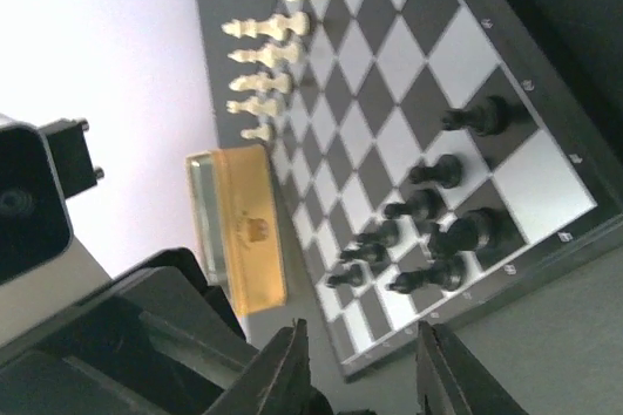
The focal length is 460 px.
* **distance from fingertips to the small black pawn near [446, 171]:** 11.7 cm
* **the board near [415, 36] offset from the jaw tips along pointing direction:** 15.4 cm
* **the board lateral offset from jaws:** 2.6 cm to the right
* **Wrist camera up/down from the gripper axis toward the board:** up
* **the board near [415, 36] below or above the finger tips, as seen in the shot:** above
